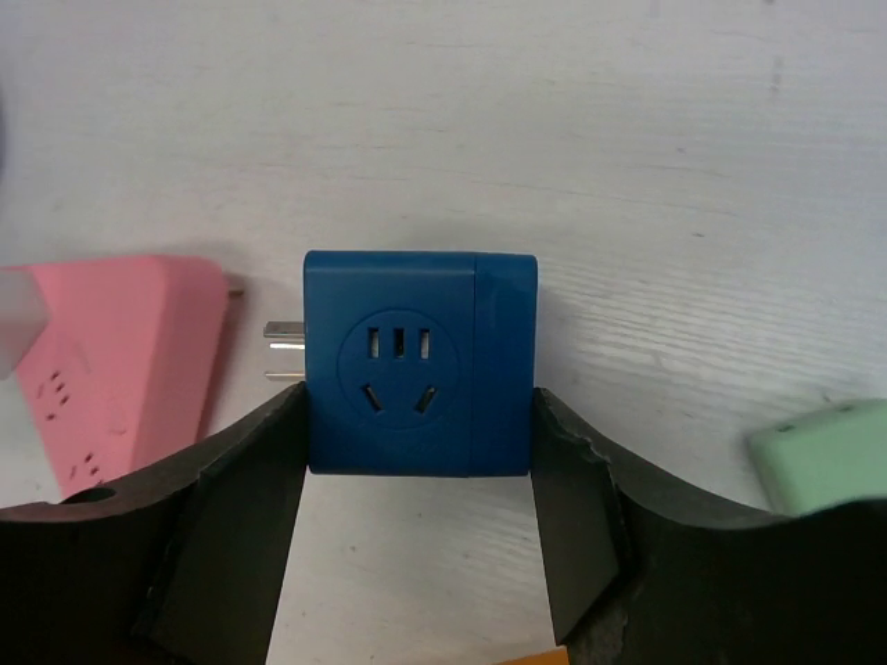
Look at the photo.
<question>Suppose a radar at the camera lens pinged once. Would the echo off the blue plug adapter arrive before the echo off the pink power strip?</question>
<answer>Yes.</answer>
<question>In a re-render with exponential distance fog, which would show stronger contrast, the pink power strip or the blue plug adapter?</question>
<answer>The blue plug adapter.</answer>
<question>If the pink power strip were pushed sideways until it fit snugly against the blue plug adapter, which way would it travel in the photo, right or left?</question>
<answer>Right.</answer>
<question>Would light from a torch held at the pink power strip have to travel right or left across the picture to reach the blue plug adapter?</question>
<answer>Right.</answer>
